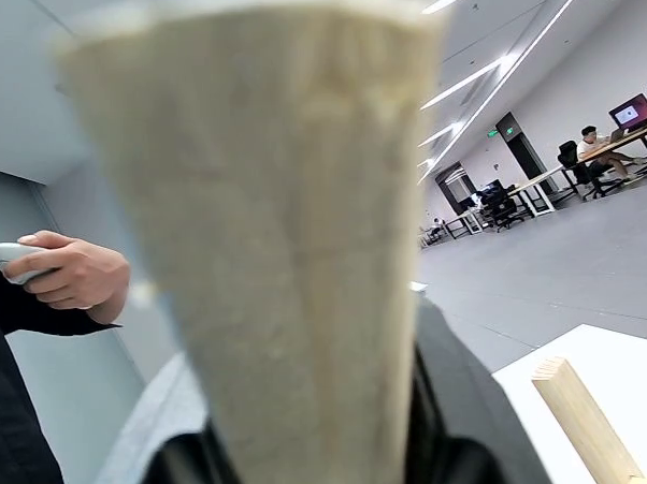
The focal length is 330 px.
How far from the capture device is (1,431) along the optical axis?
1.158 feet

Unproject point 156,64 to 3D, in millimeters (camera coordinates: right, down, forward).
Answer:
(-22, -23, 45)

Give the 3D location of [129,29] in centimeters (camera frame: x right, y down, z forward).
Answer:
(-2.4, -2.7, 4.4)

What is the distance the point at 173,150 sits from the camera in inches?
1.84

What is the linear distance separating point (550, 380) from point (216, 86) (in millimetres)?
213

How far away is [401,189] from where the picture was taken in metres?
0.05

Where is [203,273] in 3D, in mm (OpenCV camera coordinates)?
(-18, 5, 50)

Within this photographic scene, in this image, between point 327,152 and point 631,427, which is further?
point 631,427

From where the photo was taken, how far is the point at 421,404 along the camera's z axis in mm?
57

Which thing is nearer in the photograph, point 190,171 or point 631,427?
point 190,171

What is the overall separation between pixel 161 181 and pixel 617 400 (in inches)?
18.52

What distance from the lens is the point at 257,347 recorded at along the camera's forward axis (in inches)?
2.05

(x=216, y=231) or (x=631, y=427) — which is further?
(x=631, y=427)

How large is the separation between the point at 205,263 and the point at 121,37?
0.03m

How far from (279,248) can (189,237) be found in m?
0.01

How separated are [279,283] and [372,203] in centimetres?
1.9

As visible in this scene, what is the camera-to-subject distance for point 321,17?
4.6 centimetres

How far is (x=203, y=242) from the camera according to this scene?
0.162 feet

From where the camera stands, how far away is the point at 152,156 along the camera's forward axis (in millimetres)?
47

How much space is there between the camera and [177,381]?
0.210 ft
